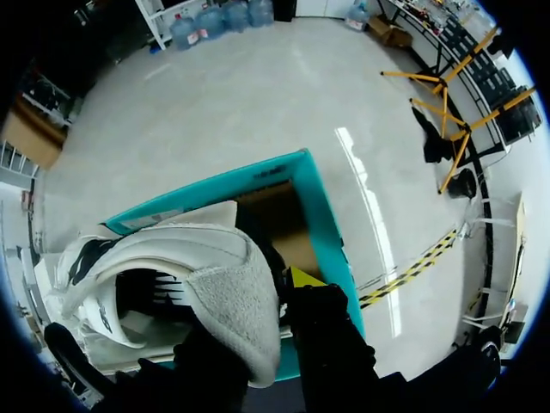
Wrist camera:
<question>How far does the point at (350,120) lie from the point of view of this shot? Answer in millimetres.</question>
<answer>1198</answer>
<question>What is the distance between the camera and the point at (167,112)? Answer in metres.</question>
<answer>1.186</answer>
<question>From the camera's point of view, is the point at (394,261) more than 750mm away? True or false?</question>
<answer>true</answer>
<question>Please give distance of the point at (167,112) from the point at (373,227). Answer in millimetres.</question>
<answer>1827</answer>
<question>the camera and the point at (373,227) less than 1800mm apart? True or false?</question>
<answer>true</answer>
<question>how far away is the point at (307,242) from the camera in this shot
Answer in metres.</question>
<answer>0.326</answer>
